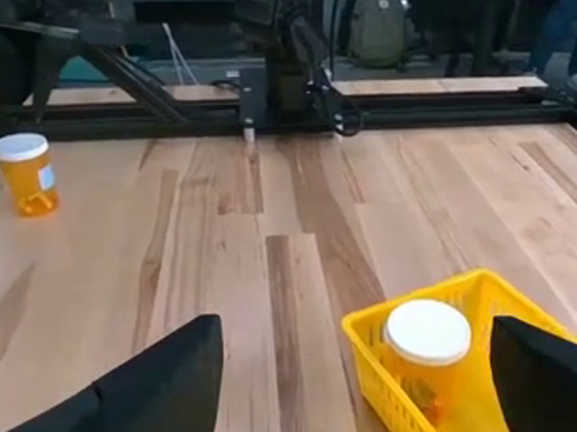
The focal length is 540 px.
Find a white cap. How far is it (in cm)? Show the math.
Location: (427, 327)
Endpoints: (386, 332), (469, 332)
Span in pixels = 469 - 386 = 83 px
True span ~ 4.5 cm
Distance from the camera = focal length * true span / span in pixels = 540 * 4.5 / 83 = 29.3 cm
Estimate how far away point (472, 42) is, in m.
2.908
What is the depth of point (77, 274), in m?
0.437
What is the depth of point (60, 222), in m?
0.499
